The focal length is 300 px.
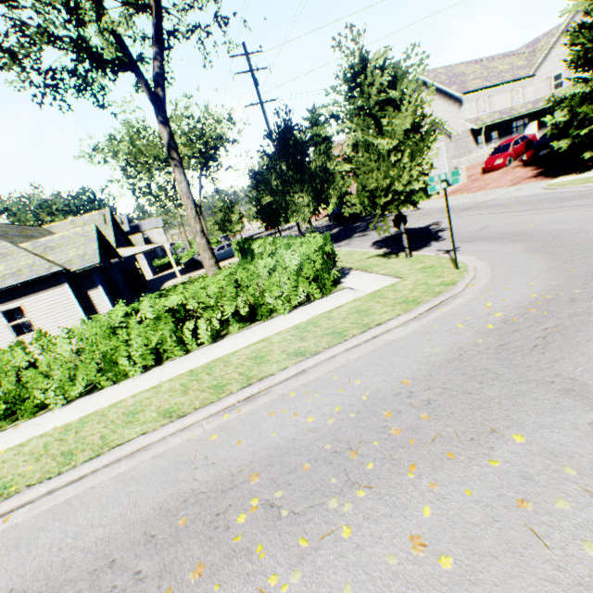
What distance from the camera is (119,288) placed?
1883 centimetres

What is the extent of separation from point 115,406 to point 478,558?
22.1 feet

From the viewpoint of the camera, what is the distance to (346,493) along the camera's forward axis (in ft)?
10.2

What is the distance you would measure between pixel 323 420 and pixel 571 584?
105 inches

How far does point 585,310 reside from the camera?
4.72 meters

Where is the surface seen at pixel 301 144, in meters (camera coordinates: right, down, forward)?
(0.26, -7.83, 15.23)

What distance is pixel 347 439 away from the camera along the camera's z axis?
12.3 feet

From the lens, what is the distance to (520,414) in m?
3.34

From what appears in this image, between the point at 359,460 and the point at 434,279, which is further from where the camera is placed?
the point at 434,279

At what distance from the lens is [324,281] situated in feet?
31.1

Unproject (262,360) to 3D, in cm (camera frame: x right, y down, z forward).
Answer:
(-72, 137, 631)

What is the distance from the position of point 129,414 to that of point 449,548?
5.74 meters

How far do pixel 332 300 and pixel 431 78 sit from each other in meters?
37.0

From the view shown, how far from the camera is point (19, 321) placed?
567 inches

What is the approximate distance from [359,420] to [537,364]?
2.51m

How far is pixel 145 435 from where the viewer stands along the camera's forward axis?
197 inches

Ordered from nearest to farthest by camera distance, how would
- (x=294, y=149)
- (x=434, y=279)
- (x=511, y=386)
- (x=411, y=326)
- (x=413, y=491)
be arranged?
(x=413, y=491) → (x=511, y=386) → (x=411, y=326) → (x=434, y=279) → (x=294, y=149)

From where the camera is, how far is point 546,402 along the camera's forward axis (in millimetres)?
3389

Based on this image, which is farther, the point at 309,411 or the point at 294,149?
the point at 294,149

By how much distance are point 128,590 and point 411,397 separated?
373 centimetres

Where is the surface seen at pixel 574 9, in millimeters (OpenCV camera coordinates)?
(12465, -12838, 13273)

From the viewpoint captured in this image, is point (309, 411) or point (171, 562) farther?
point (309, 411)

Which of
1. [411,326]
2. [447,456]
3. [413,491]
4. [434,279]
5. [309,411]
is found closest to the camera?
[413,491]
